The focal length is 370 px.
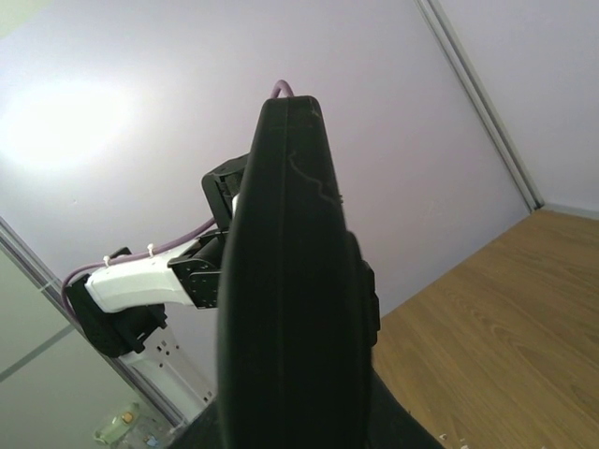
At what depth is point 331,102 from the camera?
2.631 ft

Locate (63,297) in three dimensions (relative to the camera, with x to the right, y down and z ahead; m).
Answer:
(-0.323, 0.098, 0.493)

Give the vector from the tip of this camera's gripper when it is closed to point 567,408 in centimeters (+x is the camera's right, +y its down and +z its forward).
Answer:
(32.0, 18.6, 34.0)

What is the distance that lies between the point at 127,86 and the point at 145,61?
6.4cm

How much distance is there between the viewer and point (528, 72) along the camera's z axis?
2.159 feet

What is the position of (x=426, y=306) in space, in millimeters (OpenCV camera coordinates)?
(265, 170, 774)

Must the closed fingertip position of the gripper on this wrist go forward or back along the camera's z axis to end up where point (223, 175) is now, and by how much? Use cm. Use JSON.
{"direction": "forward", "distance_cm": 19.1}

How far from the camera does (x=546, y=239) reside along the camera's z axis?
717mm

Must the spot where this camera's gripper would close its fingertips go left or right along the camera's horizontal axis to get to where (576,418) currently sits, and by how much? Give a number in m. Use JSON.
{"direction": "right", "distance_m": 0.319}

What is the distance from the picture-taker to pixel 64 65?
0.737 meters

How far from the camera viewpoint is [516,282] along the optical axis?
667mm

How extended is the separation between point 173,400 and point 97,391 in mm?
506

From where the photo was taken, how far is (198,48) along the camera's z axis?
0.756 meters

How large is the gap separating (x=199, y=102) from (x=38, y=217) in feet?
1.414

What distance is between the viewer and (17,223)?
0.786 meters

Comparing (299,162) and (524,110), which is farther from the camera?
(524,110)

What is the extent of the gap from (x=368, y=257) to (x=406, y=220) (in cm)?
12.7

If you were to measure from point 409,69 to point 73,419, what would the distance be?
116.4 cm

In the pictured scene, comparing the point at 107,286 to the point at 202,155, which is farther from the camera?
the point at 202,155

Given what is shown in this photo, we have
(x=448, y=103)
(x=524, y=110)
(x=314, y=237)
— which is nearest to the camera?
(x=314, y=237)

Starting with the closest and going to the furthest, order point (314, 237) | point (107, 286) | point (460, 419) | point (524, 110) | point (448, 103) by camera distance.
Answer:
point (314, 237) → point (107, 286) → point (460, 419) → point (524, 110) → point (448, 103)

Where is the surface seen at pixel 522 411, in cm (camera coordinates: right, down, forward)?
(28.4, 23.8, 46.4)

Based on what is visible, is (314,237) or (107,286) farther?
(107,286)

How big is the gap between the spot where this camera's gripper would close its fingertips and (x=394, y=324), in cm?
74.4

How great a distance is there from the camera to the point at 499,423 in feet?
1.541

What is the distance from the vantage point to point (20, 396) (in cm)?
88.5

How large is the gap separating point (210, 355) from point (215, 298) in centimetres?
61.0
